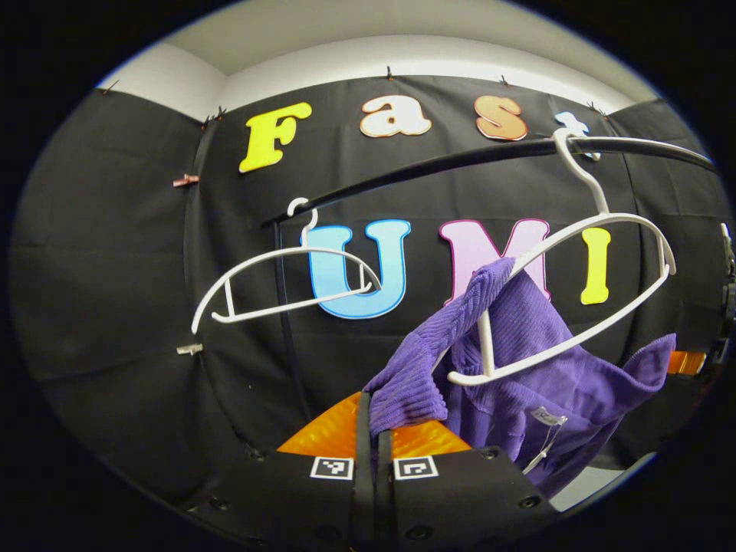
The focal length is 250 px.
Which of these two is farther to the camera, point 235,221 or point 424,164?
point 235,221

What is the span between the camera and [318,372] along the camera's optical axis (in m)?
0.744

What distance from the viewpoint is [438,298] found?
2.178ft

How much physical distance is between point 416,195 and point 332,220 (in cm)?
25.9

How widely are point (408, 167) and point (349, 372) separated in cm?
69.5

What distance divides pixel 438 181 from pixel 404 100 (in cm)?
43.0

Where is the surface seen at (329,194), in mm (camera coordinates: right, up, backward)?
(-55, 130, -323)

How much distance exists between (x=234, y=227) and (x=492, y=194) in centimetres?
83.7

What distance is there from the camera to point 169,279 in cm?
66.6

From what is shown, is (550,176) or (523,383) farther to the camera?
(550,176)

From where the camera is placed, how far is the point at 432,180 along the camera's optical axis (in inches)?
25.46

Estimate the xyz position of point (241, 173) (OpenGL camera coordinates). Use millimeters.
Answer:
(-469, 430, -745)

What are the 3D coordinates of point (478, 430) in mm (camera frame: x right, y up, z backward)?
(88, -140, -144)

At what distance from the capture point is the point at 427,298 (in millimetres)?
669

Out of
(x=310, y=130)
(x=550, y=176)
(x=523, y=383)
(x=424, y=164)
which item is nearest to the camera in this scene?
(x=523, y=383)

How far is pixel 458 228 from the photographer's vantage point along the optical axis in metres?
0.628

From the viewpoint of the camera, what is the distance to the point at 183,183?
2.326 ft

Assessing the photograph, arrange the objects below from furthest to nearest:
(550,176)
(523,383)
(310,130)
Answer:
(310,130), (550,176), (523,383)

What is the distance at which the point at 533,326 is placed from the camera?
15.7cm

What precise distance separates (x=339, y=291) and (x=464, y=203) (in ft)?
1.503

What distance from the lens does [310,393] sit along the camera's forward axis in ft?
2.488

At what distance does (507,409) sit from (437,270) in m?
0.538

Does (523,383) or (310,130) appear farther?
(310,130)
